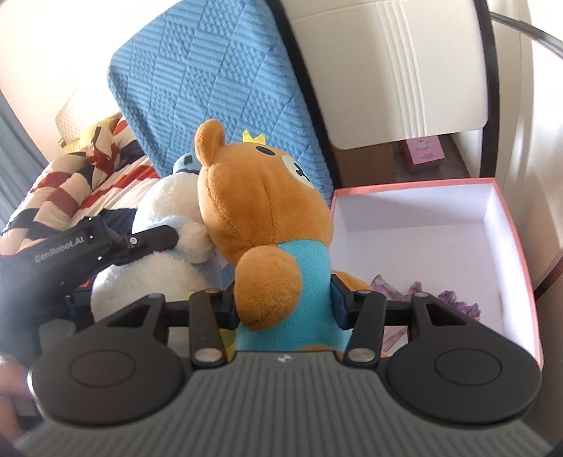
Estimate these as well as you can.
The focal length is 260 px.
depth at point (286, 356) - 60 mm
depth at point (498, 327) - 263 mm
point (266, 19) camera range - 254 mm
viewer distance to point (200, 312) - 78 mm
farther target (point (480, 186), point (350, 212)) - point (350, 212)
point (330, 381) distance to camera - 51 mm
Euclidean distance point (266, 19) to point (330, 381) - 369 mm
